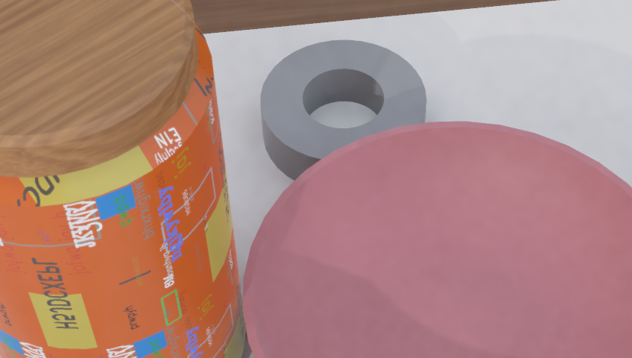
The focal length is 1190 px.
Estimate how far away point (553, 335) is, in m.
0.414
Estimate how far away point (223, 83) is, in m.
0.500
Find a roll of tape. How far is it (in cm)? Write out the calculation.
Pixel: (332, 83)
Opposite edges: (263, 129), (410, 64)
Size in pixels = sqrt((410 - 263)^2 + (129 - 64)^2) = 161 px
True size ≈ 6.6 cm
Depth = focal length * true size / size in pixels = 1190 * 6.6 / 161 = 48.8 cm
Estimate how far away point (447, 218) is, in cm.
44.1
